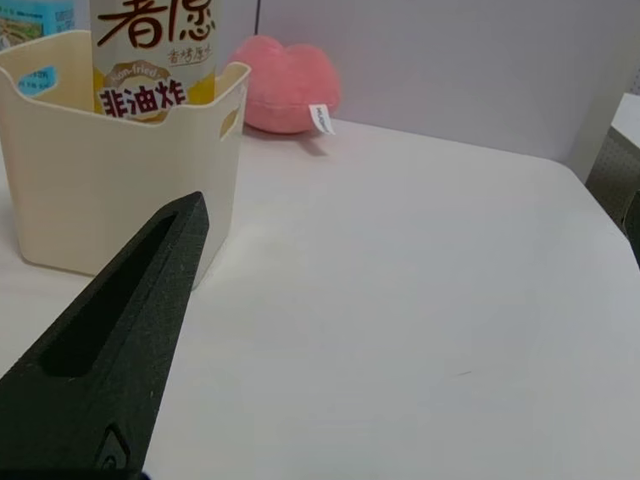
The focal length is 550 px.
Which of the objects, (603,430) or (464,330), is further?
(464,330)

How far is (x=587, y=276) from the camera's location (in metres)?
0.438

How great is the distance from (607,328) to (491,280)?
0.292 ft

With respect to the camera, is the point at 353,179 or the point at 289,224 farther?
the point at 353,179

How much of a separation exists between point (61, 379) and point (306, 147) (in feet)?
1.704

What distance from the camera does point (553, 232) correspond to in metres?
0.501

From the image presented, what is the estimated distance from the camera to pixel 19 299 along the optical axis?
1.058 feet

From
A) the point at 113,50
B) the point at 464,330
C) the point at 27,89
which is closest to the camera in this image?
the point at 113,50

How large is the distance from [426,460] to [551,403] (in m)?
0.094

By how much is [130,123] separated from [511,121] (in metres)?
0.503

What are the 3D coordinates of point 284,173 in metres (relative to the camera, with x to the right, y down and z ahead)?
(-0.032, -0.062, 0.520)

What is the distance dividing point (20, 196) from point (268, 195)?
0.652 feet

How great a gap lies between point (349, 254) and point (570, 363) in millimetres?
171

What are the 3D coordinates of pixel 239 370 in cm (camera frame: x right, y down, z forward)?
(-4.2, 7.0, 30.1)

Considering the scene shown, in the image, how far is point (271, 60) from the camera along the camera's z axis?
0.556 meters

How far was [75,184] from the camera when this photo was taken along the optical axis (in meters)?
0.311

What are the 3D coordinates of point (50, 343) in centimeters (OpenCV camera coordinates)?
(-3.8, 1.4, 8.0)

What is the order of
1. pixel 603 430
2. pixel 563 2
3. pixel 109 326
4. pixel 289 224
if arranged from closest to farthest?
pixel 109 326, pixel 603 430, pixel 289 224, pixel 563 2

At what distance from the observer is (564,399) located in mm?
313

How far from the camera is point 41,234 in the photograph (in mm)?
335

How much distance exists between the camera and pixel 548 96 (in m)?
0.634

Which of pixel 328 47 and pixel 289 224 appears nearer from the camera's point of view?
pixel 289 224

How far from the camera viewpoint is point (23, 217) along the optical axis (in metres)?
0.330
